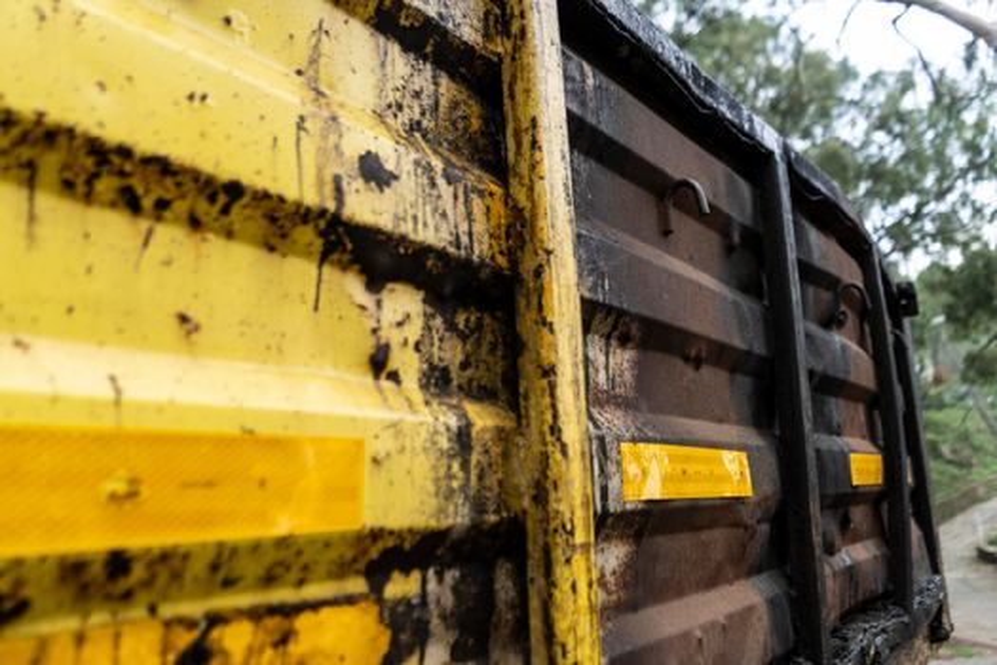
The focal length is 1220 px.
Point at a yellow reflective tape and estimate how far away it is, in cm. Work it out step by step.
Location: (682, 472)
Edge pixels: (623, 470), (751, 475)
Apparent span = sqrt((751 - 623)**2 + (475 - 470)**2) = 128 px
True span ~ 12.0 cm
Depth = focal length * true span / apparent span = 1220 * 12.0 / 128 = 114.4 cm
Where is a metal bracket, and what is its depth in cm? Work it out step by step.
Location: (669, 204)
Edge pixels: (661, 221), (699, 185)
Apparent span = sqrt((699 - 661)**2 + (221 - 185)**2) = 52 px
True span ~ 5.4 cm
Depth = focal length * true span / apparent span = 1220 * 5.4 / 52 = 126.7 cm
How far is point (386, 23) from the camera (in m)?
0.958
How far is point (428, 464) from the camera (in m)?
0.902
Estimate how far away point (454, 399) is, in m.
0.947
